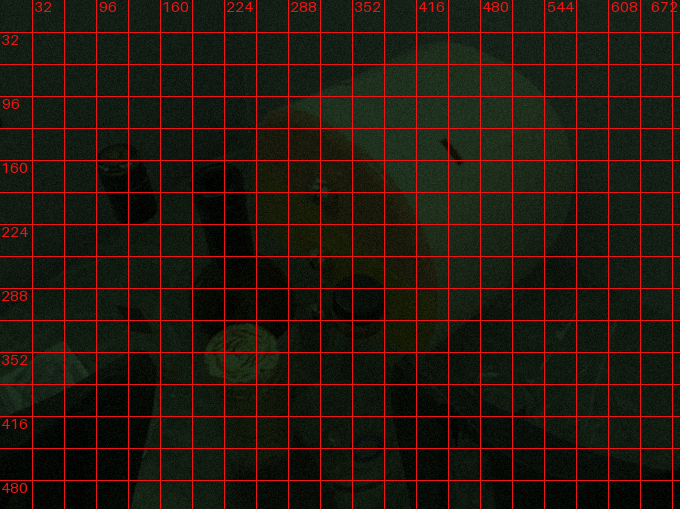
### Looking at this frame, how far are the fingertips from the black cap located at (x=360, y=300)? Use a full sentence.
Distance from the claw tips to the black cap located at (x=360, y=300) is estimated at 148mm.

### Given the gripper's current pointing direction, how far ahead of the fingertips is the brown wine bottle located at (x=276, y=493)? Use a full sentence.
For the fingertips to be even with the brown wine bottle located at (x=276, y=493), the arm must advance 15mm.

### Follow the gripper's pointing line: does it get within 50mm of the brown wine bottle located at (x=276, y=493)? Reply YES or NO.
NO

